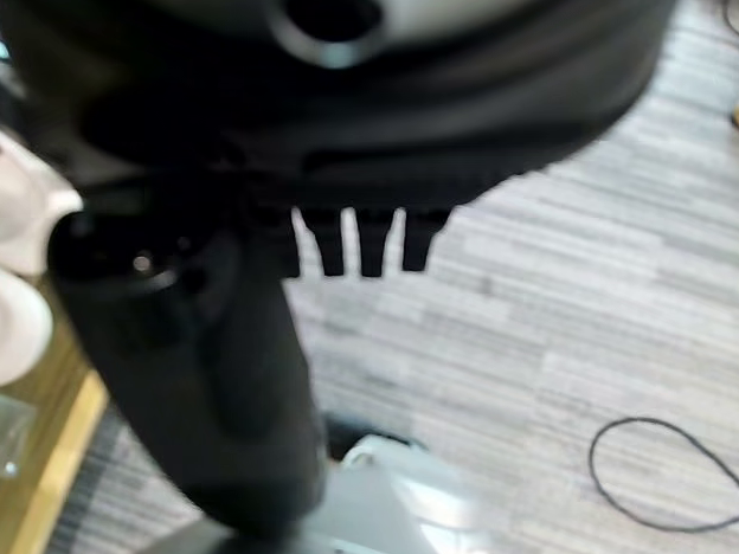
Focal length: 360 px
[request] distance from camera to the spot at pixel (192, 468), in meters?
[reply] 0.075 meters
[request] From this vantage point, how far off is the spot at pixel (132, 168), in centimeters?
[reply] 5.8 centimeters
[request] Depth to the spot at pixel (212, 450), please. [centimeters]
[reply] 7.2 centimeters
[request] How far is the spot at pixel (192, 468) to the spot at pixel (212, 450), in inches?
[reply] 0.3 inches
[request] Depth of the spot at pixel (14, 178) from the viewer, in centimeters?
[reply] 30.6 centimeters
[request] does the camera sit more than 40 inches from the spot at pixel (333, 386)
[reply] nope
